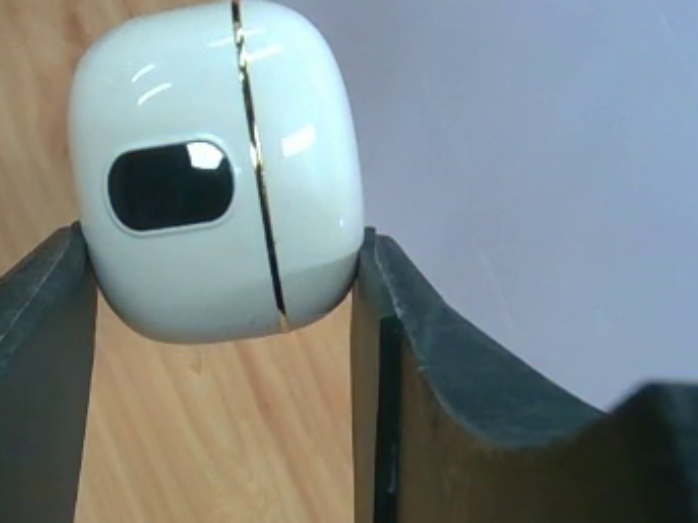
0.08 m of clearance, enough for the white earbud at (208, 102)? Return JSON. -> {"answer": true}
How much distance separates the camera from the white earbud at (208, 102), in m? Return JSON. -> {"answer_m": 0.129}
